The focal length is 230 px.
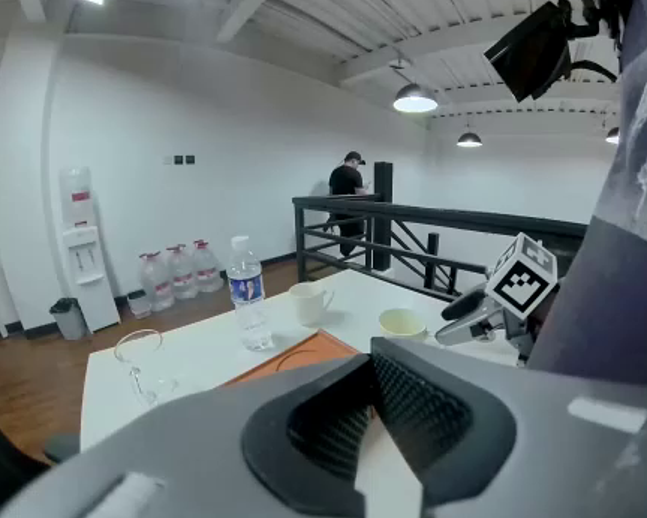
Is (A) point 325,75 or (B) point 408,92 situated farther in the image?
(A) point 325,75

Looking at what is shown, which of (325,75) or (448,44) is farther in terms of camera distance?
(325,75)

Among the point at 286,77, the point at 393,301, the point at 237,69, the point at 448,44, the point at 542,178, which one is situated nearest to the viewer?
the point at 393,301

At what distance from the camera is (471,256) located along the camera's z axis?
3.908 metres

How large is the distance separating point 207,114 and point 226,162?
57.5cm

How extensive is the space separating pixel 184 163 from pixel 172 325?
5.222 feet

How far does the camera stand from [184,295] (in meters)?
2.258

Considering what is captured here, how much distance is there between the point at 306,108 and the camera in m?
2.764

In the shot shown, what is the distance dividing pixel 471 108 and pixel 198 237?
18.073 ft

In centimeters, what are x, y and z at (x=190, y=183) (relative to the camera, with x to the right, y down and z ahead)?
(-144.6, -77.4, 224.6)

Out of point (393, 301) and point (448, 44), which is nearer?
point (393, 301)

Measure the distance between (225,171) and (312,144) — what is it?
127.6cm

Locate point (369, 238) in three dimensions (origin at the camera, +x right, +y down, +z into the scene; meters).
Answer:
(0.477, -0.211, 2.336)

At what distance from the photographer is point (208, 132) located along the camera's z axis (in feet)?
7.174

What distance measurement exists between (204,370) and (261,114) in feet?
9.476

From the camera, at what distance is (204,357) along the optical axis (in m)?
0.436

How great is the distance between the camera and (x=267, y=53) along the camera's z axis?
85.82 inches

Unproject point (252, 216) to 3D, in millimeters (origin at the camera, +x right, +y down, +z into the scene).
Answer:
(-891, -517, 2777)

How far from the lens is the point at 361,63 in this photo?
248.3 cm

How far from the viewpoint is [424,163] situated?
4.914 metres

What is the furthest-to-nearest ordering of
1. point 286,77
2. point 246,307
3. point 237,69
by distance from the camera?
point 286,77 > point 237,69 > point 246,307

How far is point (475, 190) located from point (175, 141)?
5.419 meters

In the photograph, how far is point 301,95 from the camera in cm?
265.4
